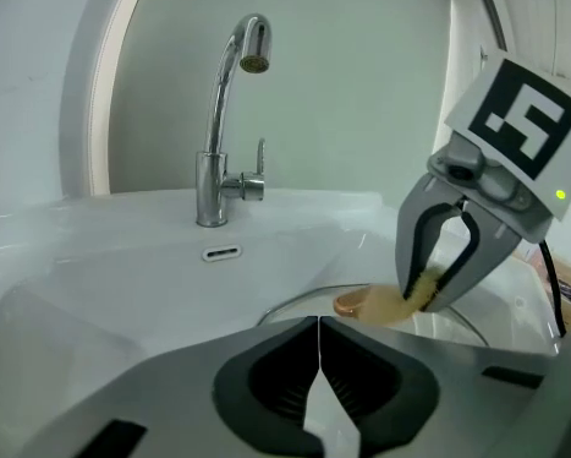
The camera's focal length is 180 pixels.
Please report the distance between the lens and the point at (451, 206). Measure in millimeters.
106mm
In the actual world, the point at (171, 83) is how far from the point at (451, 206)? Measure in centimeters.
52.8cm
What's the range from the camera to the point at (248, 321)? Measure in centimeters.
28.0cm
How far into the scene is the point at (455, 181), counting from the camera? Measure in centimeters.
9.6cm
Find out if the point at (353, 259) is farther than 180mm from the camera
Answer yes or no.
Yes
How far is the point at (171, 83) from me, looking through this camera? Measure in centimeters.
31.7cm
